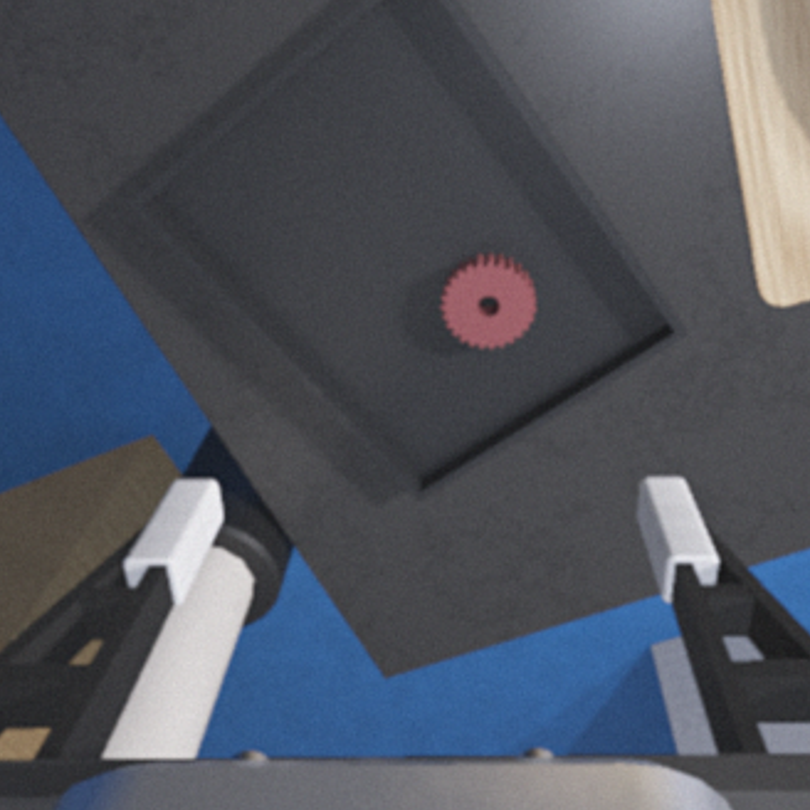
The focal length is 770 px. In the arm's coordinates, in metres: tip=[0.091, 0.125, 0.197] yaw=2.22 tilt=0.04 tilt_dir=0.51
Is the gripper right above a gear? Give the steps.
Gear: pixel (495, 285)
Going straight down, the gripper lands at: (458, 191)
Offset right in the picture ≈ 0.019 m
Offset up in the picture ≈ -0.045 m
Picture right, in the arm's axes = (cos(yaw), sin(yaw)) = (cos(2.22), sin(2.22)) = (-0.605, 0.797)
Picture up, in the arm's axes = (-sin(yaw), cos(yaw)) = (-0.797, -0.605)
Move = offset right × picture right + offset up × picture up = 0.019 × (-0.605, 0.797) + (-0.045) × (-0.797, -0.605) = (0.024, 0.042) m
Target = tip + move = (0.091, 0.125) + (0.024, 0.042) = (0.115, 0.167) m
Distance to move = √(0.024² + 0.042²) = 0.048 m
Lined up (within 0.02 m)? 0.048 ≥ 0.02, so no
